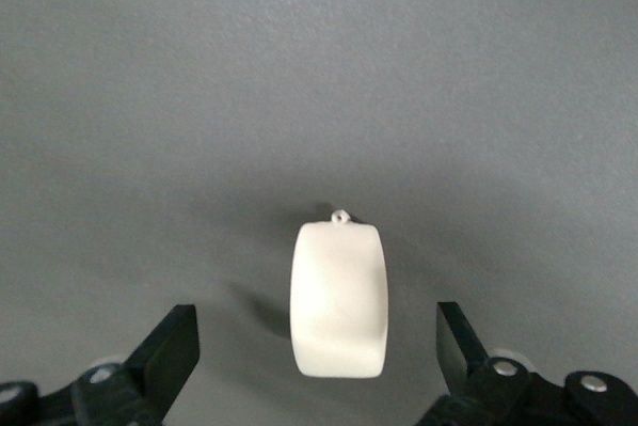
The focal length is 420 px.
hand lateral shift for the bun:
0.008 m right
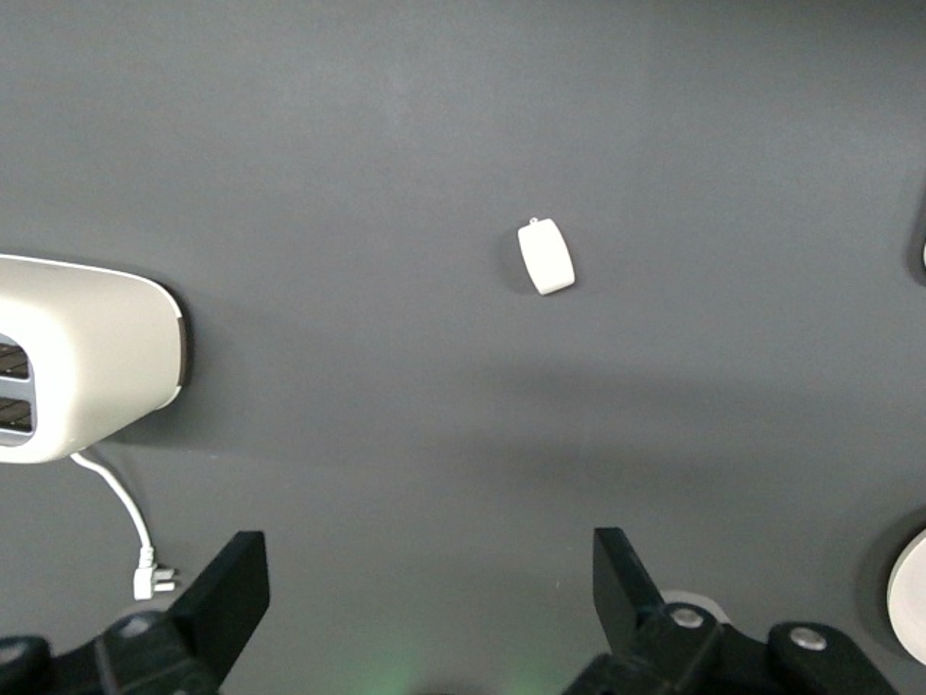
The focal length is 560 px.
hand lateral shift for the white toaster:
0.277 m left
